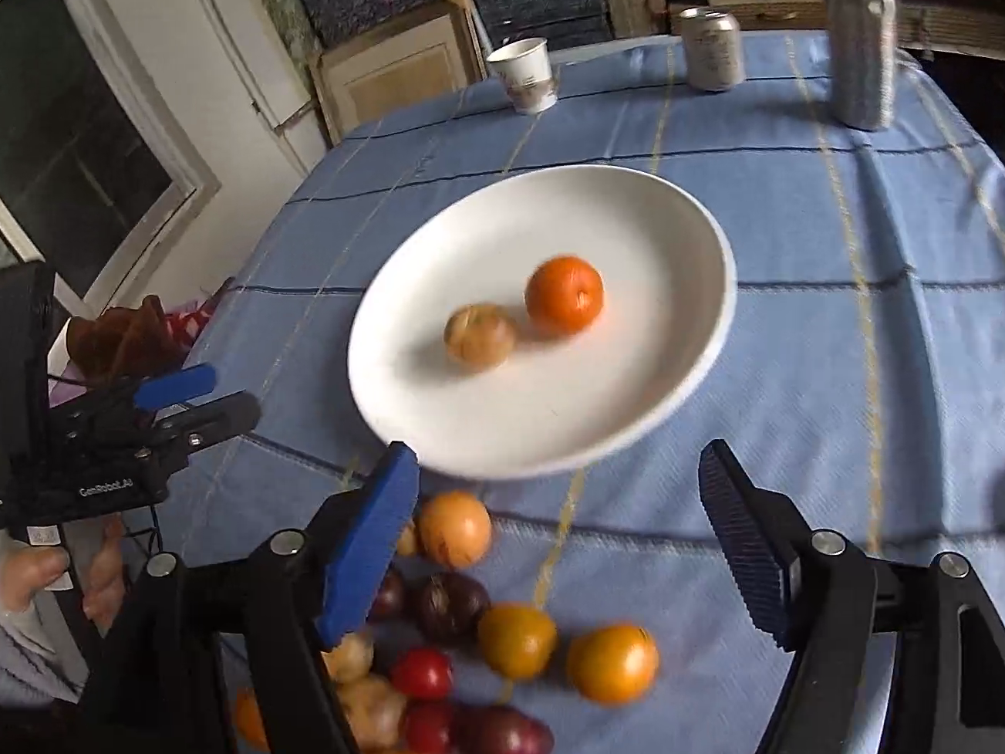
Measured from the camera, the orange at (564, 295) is 28 cm away.
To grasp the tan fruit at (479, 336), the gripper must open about 4 cm.
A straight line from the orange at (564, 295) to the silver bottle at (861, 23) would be 35 cm long.
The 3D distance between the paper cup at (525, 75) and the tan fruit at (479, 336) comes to 38 cm.
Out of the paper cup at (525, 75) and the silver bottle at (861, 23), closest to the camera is the silver bottle.
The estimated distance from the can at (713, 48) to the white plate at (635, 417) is 40 cm.
